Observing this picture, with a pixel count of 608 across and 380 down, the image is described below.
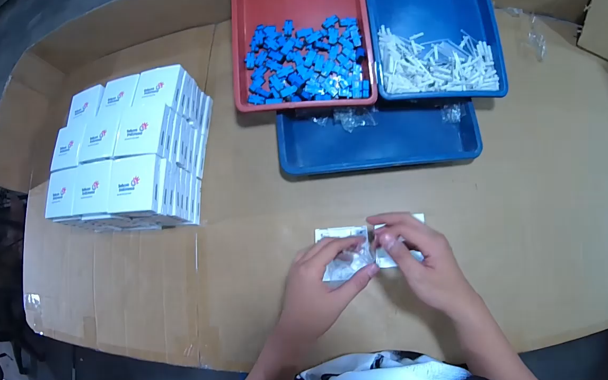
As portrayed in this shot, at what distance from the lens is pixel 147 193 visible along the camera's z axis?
43.5 centimetres

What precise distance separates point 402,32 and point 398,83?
0.109 meters

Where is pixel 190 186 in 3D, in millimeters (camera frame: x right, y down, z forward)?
(-204, -8, 566)

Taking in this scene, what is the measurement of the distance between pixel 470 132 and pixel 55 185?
2.461ft

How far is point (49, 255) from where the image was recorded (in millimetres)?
619

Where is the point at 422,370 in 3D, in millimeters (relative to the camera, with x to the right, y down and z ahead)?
(135, 203, 313)

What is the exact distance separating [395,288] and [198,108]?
481 millimetres

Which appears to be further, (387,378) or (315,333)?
(315,333)

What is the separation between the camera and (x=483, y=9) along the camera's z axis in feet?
1.557

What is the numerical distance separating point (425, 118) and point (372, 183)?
164 millimetres

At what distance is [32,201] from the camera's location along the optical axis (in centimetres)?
67.8

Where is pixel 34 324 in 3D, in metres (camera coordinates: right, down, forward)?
(-0.707, 0.331, 0.579)

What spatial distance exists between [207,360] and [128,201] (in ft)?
1.047

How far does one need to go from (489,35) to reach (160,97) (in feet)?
1.928

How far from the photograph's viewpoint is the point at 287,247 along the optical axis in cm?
55.4

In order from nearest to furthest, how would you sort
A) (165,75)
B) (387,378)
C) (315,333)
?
(387,378) < (315,333) < (165,75)

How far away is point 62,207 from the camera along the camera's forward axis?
0.451 meters

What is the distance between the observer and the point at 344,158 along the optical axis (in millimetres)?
543

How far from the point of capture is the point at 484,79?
19.37 inches

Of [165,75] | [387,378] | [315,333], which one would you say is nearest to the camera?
[387,378]

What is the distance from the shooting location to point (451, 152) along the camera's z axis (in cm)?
53.1

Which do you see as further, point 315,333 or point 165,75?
point 165,75
